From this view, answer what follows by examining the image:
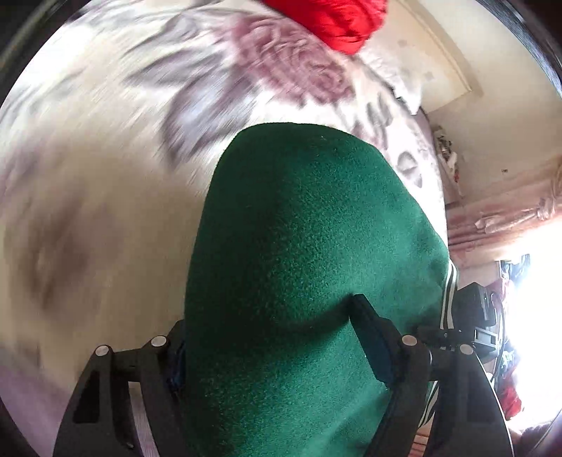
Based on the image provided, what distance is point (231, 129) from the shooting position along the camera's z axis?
0.859 feet

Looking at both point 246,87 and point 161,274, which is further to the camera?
point 246,87

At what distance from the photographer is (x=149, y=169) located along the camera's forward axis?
0.194 m

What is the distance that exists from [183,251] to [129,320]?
92 millimetres

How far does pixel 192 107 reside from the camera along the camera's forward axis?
0.770 ft

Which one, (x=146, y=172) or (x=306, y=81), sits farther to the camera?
(x=306, y=81)

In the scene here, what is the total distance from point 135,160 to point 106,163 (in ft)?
0.117

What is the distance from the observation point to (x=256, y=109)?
0.966 ft

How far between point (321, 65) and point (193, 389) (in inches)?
27.95

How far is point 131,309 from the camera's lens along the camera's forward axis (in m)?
0.160

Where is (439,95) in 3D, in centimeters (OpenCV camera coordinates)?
(104.1, -95.0, 89.6)

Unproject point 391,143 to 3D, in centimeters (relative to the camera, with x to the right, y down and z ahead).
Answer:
(34.1, -29.7, 56.2)

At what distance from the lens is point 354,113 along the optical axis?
1.564 feet

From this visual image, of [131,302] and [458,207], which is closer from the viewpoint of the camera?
[131,302]

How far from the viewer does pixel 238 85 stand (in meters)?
0.287

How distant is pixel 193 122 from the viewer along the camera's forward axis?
0.763 feet

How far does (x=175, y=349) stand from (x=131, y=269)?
14.9 centimetres

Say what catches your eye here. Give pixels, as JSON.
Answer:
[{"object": "red cloth", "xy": [337, 17]}, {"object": "thick dark green garment", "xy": [301, 218]}]
